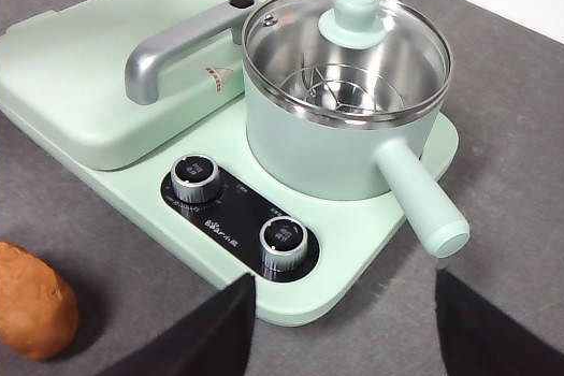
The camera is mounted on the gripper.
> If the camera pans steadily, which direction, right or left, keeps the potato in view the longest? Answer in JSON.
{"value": "left"}
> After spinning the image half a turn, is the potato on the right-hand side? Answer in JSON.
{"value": "yes"}
